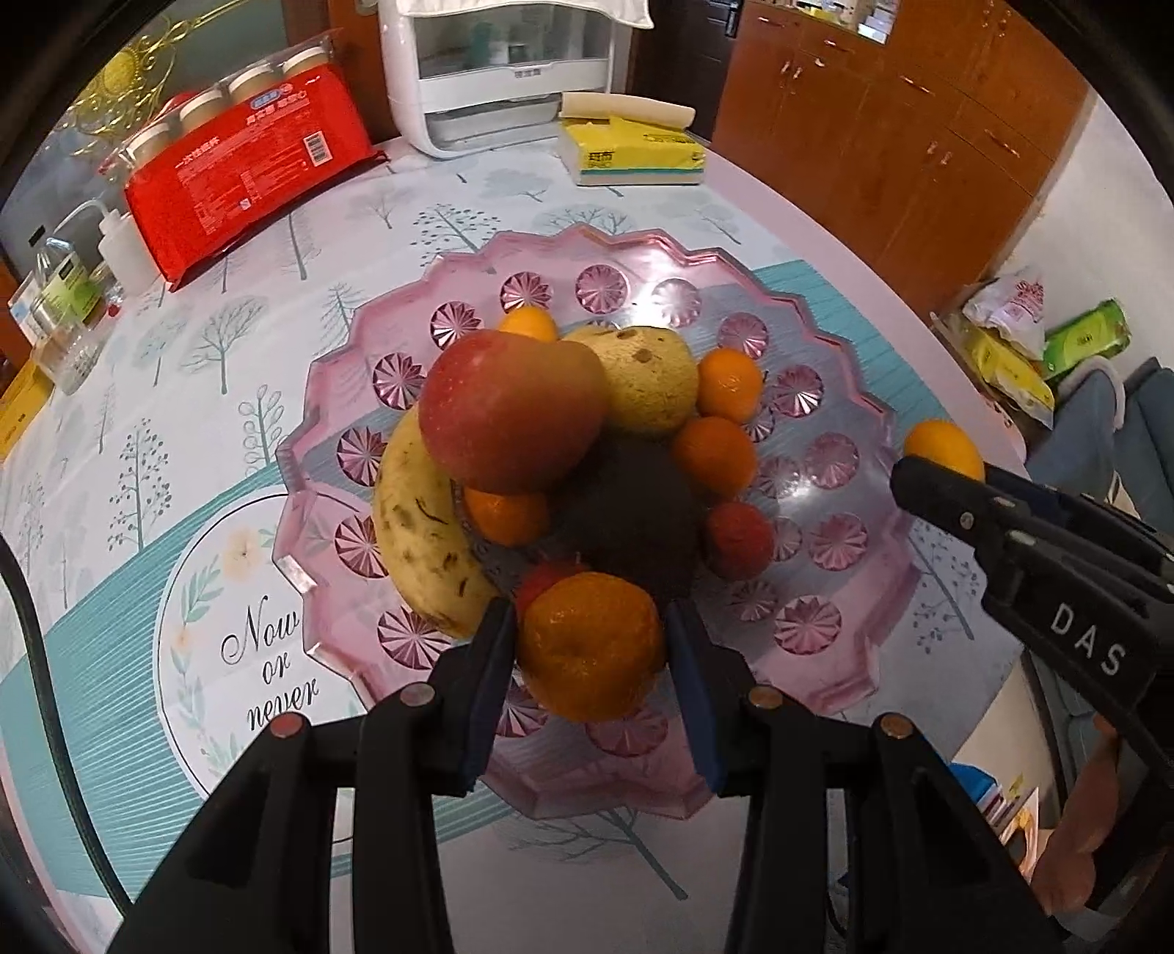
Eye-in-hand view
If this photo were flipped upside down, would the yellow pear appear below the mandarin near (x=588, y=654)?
yes
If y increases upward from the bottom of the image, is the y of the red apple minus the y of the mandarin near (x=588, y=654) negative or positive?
positive
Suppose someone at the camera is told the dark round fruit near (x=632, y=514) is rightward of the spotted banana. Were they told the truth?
yes
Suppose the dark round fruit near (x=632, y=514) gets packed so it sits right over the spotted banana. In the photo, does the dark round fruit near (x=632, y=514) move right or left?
left
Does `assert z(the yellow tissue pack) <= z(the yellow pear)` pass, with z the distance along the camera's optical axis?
no
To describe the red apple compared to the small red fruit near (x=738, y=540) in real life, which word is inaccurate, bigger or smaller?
smaller
